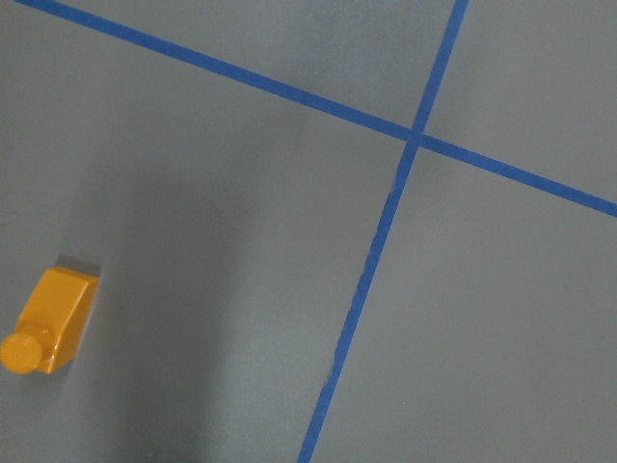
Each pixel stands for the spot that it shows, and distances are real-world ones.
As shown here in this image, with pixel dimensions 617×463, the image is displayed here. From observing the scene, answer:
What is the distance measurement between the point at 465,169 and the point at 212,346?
0.239 m

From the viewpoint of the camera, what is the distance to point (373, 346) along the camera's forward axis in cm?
34.9

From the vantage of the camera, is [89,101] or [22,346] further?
[89,101]

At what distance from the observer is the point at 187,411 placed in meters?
0.341

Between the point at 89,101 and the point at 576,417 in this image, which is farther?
the point at 576,417

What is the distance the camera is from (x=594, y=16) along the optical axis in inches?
13.77

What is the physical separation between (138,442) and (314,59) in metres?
0.321

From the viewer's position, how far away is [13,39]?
323 mm

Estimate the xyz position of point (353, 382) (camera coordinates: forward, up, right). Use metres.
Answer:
(0.349, -0.119, 0.034)

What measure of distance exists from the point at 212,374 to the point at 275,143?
18.3 centimetres

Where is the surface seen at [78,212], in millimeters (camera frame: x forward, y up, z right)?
(331, 13, -172)

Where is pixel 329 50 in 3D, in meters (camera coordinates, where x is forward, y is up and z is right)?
(0.338, 0.136, 0.015)

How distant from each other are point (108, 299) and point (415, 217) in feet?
0.793

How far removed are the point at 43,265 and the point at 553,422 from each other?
1.374 feet

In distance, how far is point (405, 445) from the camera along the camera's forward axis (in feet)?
1.162

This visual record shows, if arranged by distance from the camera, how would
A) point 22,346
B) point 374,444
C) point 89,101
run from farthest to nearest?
point 374,444 > point 89,101 > point 22,346

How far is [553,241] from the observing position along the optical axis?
0.355 m

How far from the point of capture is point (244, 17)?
0.333m

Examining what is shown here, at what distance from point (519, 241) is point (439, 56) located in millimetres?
158

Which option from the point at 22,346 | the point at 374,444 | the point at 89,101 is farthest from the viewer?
the point at 374,444

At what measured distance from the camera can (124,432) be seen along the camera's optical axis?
339mm

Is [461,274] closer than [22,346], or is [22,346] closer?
[22,346]

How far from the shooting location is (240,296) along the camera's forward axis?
0.341m
